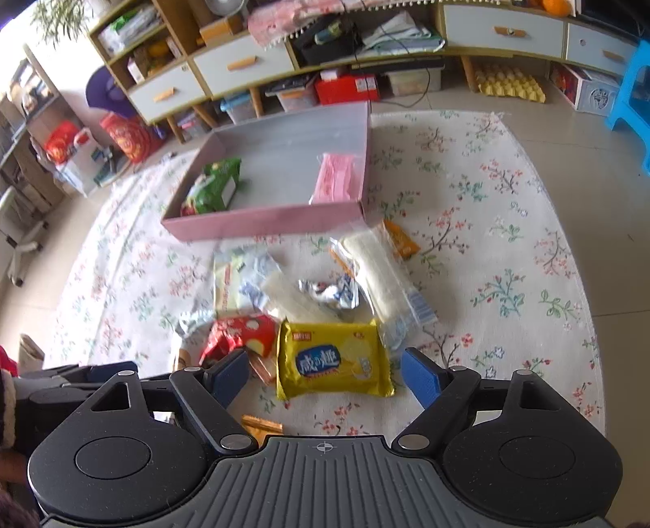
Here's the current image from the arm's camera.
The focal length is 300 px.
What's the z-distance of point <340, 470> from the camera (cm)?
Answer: about 4.9 centimetres
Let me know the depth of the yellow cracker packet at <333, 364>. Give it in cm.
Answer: about 21.4 centimetres
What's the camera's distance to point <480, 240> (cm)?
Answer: about 25.9 centimetres
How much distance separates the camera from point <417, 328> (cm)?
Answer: about 23.6 centimetres
